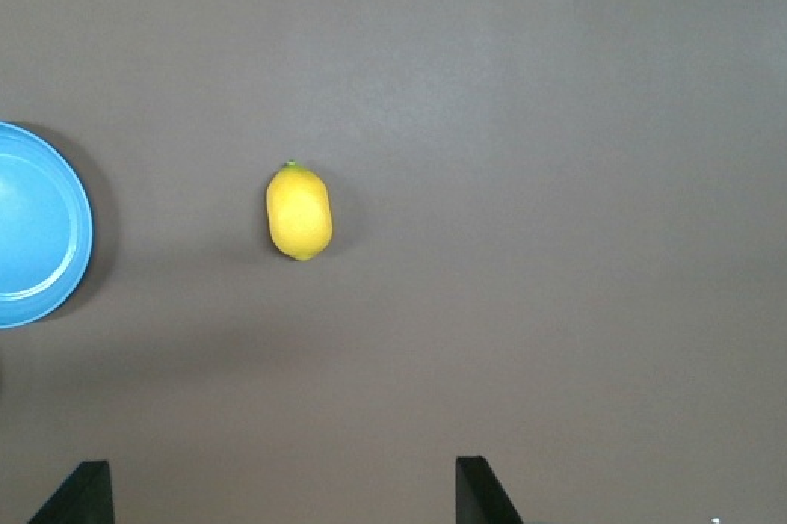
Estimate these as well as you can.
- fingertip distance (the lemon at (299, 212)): 36 centimetres
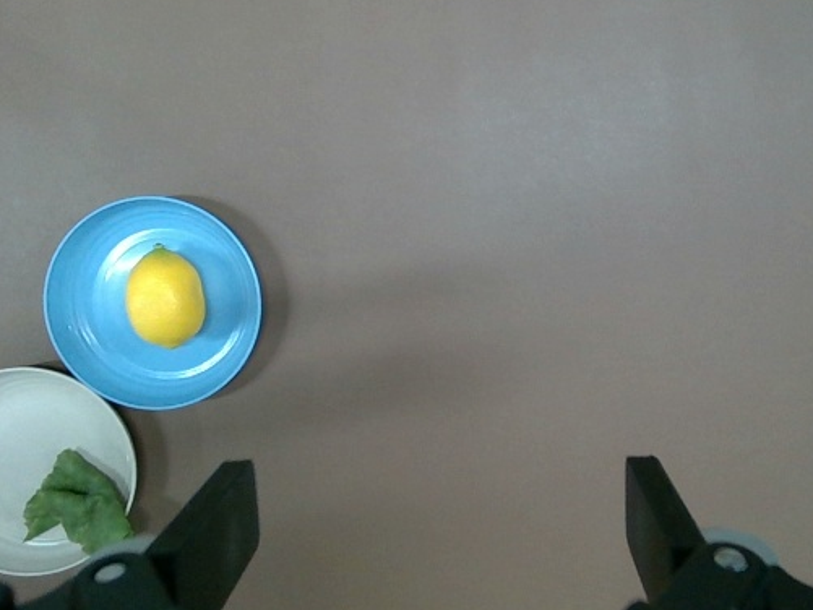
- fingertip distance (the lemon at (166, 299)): 45 centimetres
